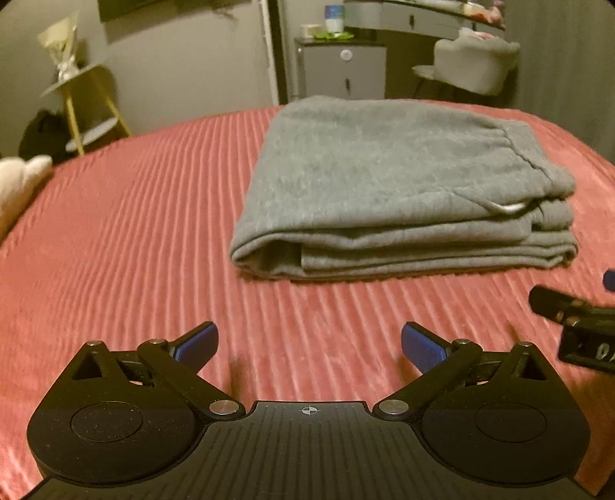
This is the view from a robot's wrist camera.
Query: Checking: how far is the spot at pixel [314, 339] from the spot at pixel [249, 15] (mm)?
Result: 1795mm
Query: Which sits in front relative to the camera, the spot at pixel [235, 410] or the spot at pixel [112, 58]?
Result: the spot at pixel [235, 410]
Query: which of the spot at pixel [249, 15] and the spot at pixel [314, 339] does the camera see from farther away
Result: the spot at pixel [249, 15]
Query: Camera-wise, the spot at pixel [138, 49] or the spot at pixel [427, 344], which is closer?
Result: the spot at pixel [427, 344]
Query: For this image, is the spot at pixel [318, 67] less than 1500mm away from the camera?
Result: yes
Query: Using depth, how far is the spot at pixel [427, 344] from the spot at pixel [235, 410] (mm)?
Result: 81mm
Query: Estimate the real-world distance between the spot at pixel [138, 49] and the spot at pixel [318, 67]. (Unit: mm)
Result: 1135mm
